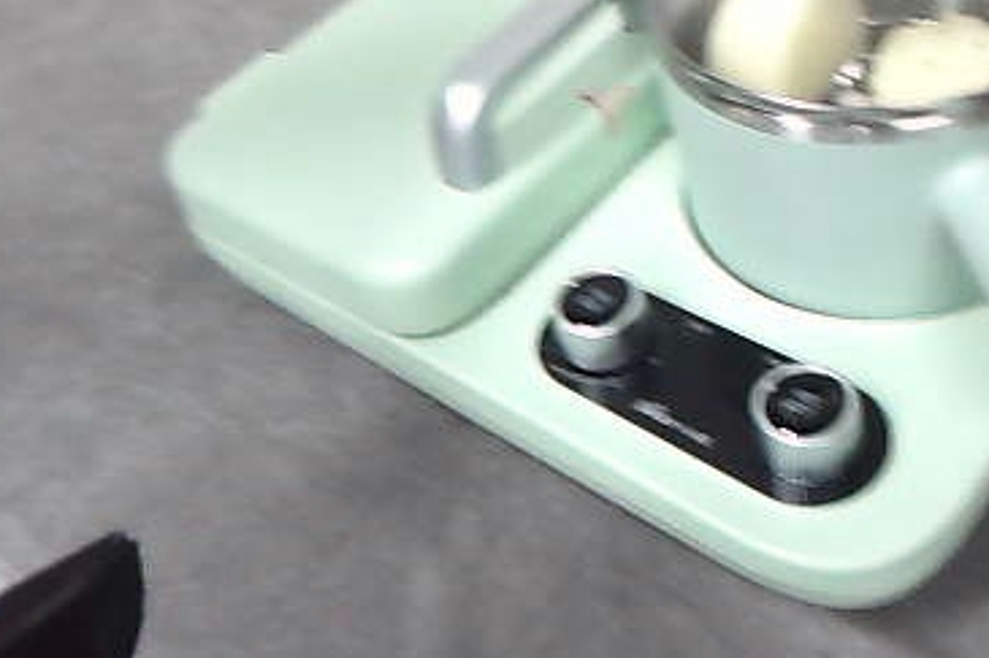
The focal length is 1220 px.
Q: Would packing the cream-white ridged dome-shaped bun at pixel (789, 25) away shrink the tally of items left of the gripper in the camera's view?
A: no
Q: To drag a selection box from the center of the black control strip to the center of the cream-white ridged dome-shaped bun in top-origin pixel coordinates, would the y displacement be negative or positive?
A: negative
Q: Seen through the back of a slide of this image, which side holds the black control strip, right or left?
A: left
